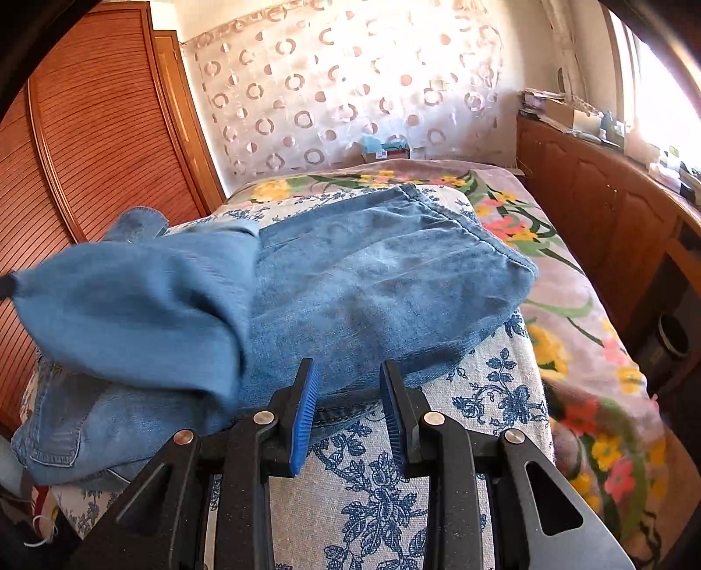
The depth of the pants near (373, 285) is 9 in.
Between the surface at (143, 120) and the surface at (252, 141), the nearer to the camera turns out to be the surface at (143, 120).
The distance of the pants near (373, 285) from the surface at (415, 520) is about 7 in.
